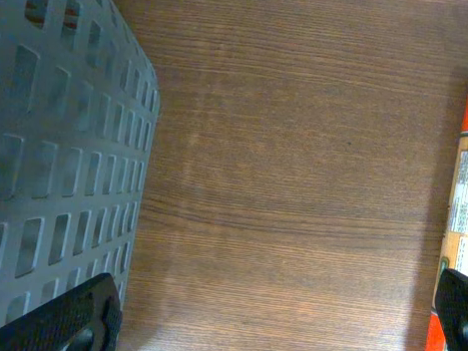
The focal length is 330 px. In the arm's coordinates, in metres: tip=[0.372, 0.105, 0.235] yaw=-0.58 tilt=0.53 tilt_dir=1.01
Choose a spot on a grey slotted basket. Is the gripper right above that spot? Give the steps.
Grey slotted basket: pixel (60, 93)
Going straight down, the gripper lands at: (282, 224)
Error right in the image ~ -0.122 m
Error up in the image ~ 0.084 m
Image right, in the arm's axes = (cos(yaw), sin(yaw)) = (cos(-0.58), sin(-0.58)) = (0.836, -0.548)
Image up, in the arm's axes = (-sin(yaw), cos(yaw)) = (0.548, 0.836)
Move = error right * image right + error up * image up = -0.122 * (0.836, -0.548) + 0.084 * (0.548, 0.836) = (-0.056, 0.137) m
Goal = tip + move = (0.372, 0.105) + (-0.056, 0.137) = (0.316, 0.242) m
Distance to move = sqrt((-0.056)**2 + 0.137**2) = 0.148 m
Lined up (within 0.02 m)? 0.148 >= 0.02, so no
